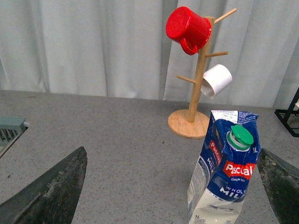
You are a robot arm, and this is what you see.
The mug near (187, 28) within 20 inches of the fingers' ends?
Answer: yes
